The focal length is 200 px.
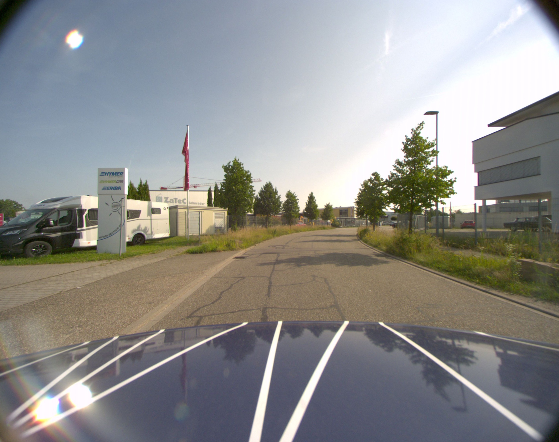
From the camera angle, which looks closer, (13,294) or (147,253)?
(13,294)

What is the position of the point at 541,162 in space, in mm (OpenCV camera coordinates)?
(21653, -5053, 16295)

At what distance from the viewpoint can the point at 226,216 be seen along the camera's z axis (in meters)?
20.1

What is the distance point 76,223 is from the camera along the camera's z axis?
8.94m

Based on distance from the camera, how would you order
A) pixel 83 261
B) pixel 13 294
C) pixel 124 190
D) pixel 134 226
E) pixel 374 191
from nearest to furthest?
1. pixel 13 294
2. pixel 83 261
3. pixel 124 190
4. pixel 134 226
5. pixel 374 191

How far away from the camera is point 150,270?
21.7 feet

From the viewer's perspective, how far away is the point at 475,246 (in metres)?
9.36

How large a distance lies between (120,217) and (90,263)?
1.94 metres

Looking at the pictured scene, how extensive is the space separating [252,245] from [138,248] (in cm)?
639

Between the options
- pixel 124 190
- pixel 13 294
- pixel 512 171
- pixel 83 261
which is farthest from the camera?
pixel 512 171

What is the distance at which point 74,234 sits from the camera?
8.84 m

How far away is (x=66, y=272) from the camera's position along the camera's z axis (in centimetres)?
620

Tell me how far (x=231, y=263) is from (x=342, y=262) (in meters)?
4.52

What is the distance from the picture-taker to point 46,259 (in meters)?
7.82

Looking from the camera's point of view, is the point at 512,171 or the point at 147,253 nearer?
the point at 147,253

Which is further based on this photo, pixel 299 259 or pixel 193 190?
pixel 193 190

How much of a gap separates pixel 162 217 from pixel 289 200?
57.8 feet

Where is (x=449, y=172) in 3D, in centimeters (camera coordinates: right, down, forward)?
(680, -205, 790)

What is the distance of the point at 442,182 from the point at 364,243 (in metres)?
7.31

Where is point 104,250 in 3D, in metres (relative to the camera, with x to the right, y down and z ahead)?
(-8.02, 1.23, 8.94)

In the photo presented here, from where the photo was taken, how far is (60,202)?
8.85 m

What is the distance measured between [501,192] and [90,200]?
106ft

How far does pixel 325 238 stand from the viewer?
61.4 ft
